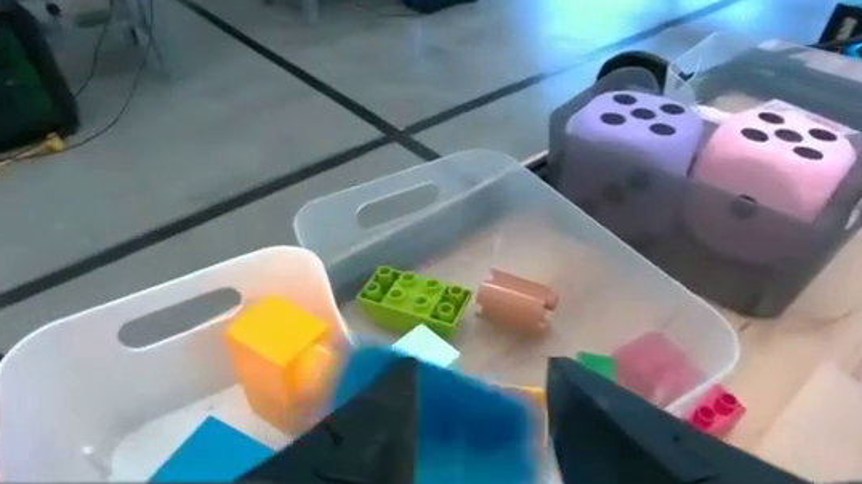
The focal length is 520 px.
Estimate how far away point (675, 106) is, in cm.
36.5
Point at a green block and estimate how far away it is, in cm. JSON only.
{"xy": [409, 300], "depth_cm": 31.5}
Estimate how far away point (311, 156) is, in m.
2.11
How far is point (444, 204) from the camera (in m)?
0.35
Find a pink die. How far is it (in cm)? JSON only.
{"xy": [776, 159], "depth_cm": 31.8}
